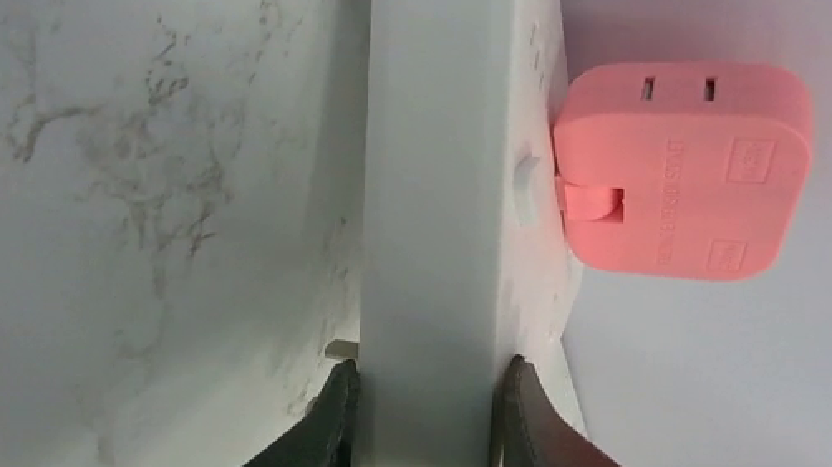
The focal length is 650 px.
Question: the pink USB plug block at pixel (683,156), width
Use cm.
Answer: 5.6 cm

